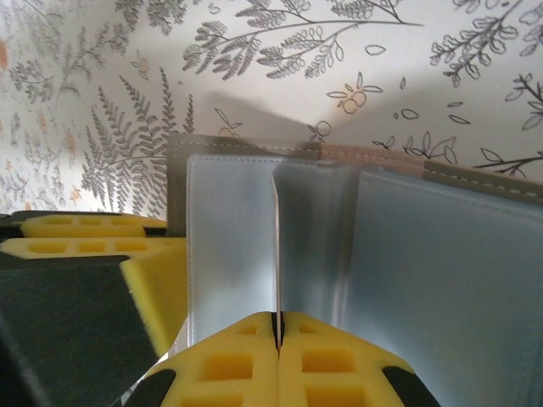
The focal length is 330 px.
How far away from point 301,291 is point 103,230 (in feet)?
0.257

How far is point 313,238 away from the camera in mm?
116

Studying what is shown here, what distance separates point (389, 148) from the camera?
0.108m

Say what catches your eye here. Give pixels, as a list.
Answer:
- thin credit card (277, 247)

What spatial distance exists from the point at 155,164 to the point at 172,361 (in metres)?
0.148

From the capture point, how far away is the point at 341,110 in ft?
0.381

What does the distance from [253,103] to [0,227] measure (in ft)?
0.336

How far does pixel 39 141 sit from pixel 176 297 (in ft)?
0.952

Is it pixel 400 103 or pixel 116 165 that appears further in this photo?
pixel 116 165

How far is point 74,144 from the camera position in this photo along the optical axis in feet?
0.859

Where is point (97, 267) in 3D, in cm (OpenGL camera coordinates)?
(-4.8, -1.7, -8.9)

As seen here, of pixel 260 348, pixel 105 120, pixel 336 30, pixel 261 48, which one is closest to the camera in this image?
pixel 260 348

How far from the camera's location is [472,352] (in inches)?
3.20

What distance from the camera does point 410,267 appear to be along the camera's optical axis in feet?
0.307

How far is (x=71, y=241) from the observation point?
0.345ft

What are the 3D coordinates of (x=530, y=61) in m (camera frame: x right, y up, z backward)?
(0.064, 0.036, -0.082)

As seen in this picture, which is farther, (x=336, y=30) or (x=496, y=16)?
(x=336, y=30)

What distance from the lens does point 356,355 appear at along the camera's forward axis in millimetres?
67
